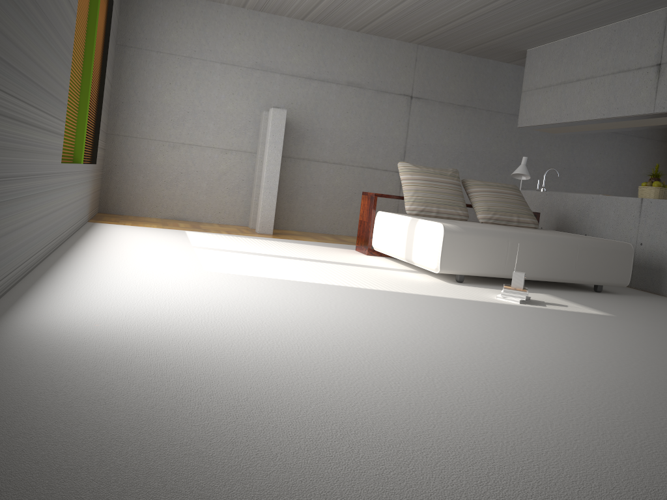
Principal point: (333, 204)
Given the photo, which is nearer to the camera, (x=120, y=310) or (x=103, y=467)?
(x=103, y=467)

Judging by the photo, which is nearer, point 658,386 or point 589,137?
point 658,386

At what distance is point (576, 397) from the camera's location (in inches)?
91.2

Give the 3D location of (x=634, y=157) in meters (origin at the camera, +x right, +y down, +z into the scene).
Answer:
(5.54, -0.86, 10.60)

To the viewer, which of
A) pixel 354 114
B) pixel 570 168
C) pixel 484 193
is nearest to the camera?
pixel 484 193

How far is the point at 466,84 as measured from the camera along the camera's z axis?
9471 mm

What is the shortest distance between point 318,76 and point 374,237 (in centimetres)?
330

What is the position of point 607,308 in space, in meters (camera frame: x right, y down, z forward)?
(2.24, 0.86, 4.72)

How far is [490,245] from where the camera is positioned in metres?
5.19

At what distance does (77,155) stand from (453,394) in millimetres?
4445

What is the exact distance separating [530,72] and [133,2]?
5.79 metres

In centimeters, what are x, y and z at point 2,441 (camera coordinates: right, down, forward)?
(-82, 59, 143)

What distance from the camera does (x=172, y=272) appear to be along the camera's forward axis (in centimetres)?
403

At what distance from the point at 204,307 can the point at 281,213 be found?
5.59 meters

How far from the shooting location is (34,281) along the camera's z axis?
127 inches

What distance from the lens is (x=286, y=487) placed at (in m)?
1.37

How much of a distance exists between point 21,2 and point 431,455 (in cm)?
250

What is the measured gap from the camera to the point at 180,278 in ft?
12.6

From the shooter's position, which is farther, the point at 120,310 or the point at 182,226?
the point at 182,226

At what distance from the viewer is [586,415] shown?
2124mm

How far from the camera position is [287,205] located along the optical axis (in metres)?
8.69

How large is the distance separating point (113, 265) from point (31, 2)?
188 cm

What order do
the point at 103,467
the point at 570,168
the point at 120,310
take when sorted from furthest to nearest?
the point at 570,168 > the point at 120,310 > the point at 103,467
